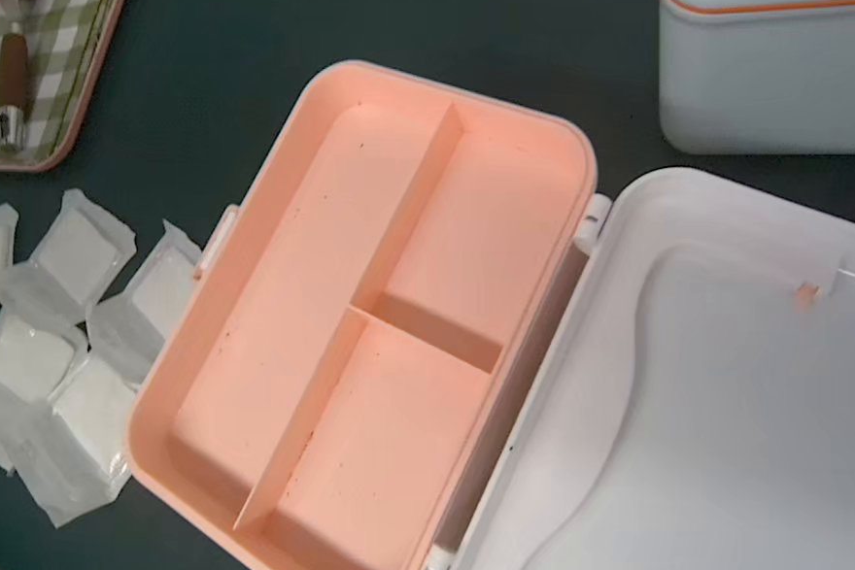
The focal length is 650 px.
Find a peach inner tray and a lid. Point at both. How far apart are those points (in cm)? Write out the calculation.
Peach inner tray: pixel (328, 376), depth ~ 30.5 cm
Lid: pixel (782, 445), depth ~ 25.0 cm
Gap across the image ~ 17.8 cm
Depth gap = 30.5 - 25.0 = 5.5 cm
Straight-line distance = sqrt(gap across the image**2 + depth gap**2) = sqrt(17.8**2 + 5.5**2) = 18.6 cm
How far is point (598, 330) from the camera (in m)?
0.277
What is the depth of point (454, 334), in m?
0.299
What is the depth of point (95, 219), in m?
0.547
